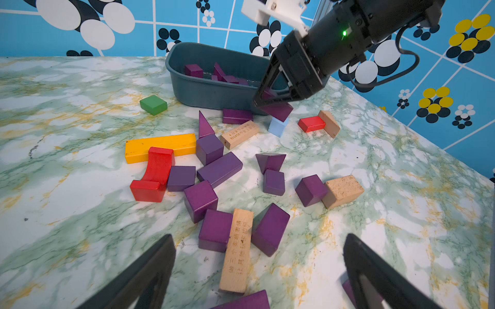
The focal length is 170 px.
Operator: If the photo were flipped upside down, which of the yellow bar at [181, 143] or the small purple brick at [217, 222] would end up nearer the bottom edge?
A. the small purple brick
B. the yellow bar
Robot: B.
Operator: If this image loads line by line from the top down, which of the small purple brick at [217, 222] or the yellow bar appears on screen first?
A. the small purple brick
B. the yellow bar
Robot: B.
